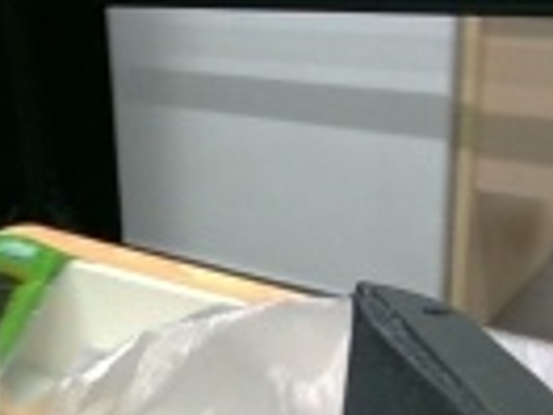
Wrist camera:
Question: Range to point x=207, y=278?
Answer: 68.9 cm, roughly.

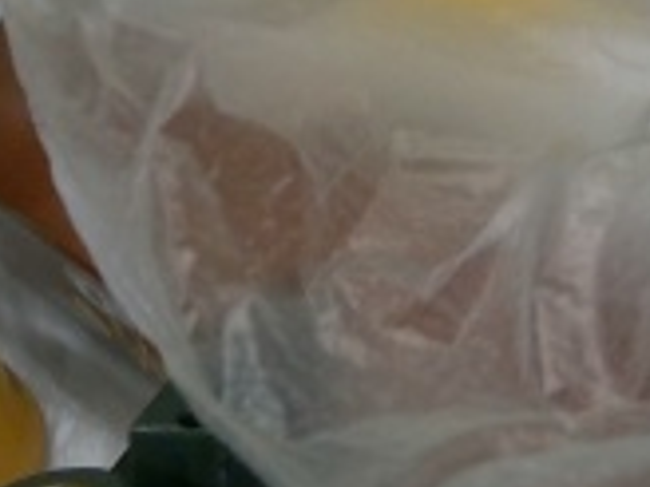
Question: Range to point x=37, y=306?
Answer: 21.3 cm, roughly.

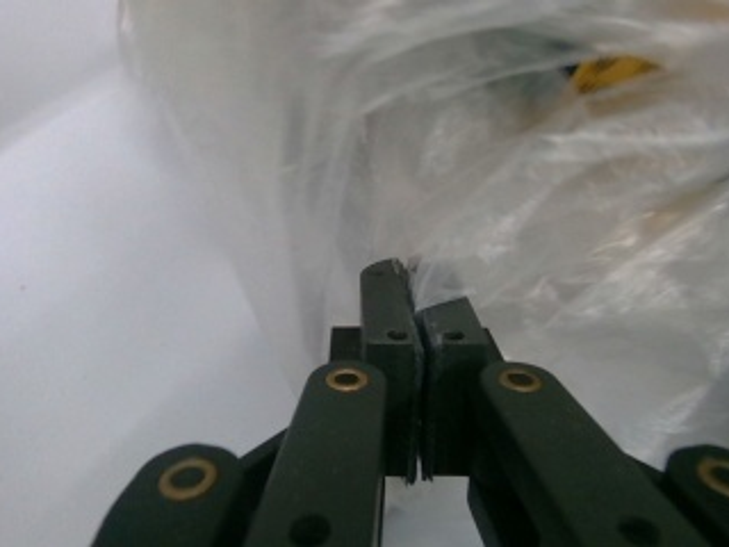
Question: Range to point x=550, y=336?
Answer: 10.8 cm, roughly.

